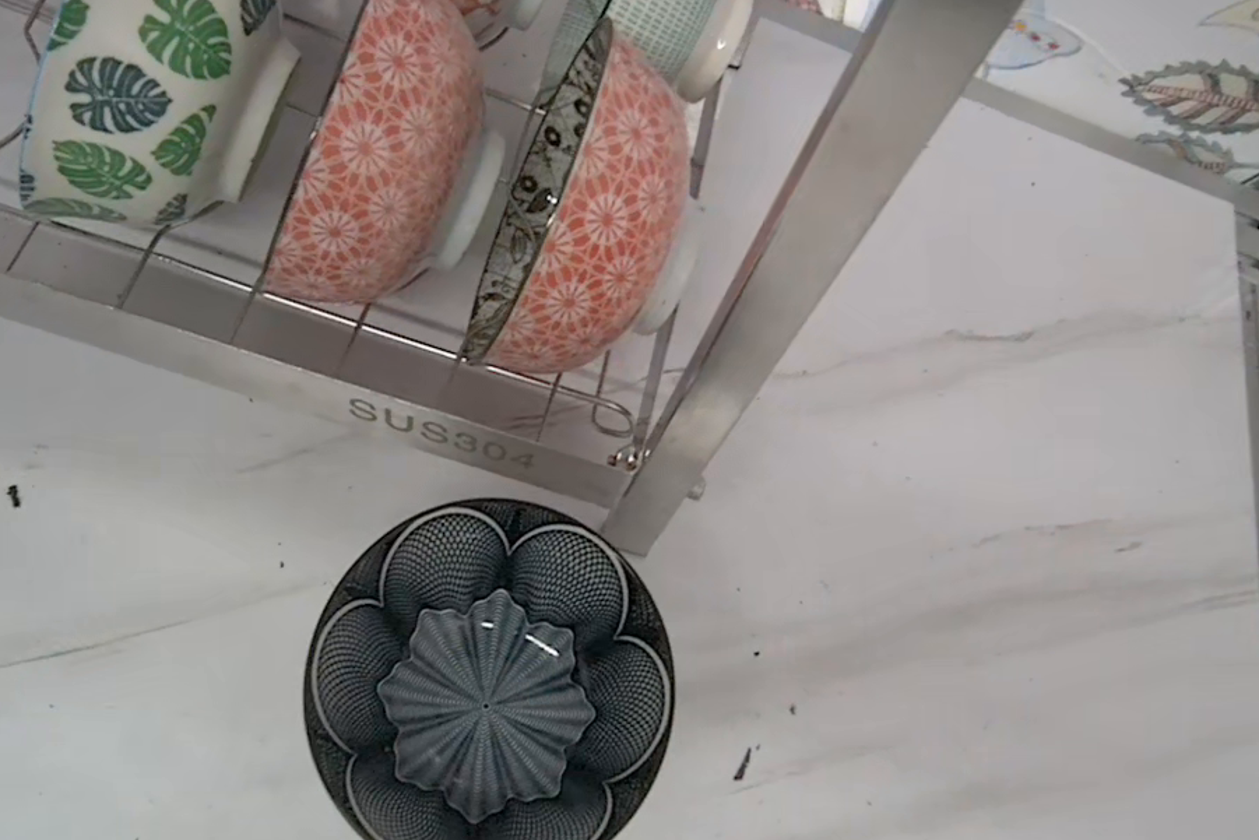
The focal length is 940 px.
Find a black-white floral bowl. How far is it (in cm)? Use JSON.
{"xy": [489, 652], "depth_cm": 33.8}
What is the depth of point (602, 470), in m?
0.32
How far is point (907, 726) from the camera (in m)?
0.38
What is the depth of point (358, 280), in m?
0.31
